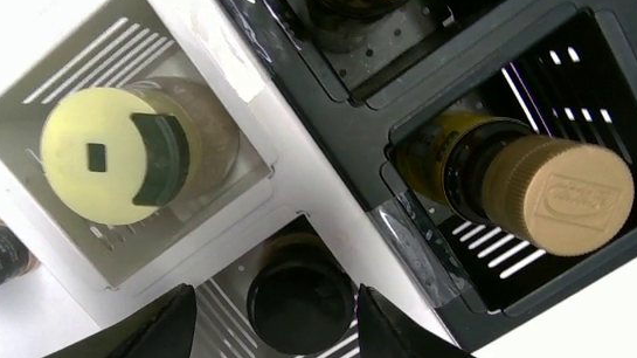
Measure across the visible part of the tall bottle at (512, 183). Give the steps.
Physical size: about 2.8 cm
Endpoints: (496, 225), (533, 131)
Size in the image = sqrt((533 - 496)^2 + (225 - 131)^2) = 101 px
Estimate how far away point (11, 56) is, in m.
0.147
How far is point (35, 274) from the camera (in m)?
0.308
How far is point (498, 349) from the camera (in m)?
0.320
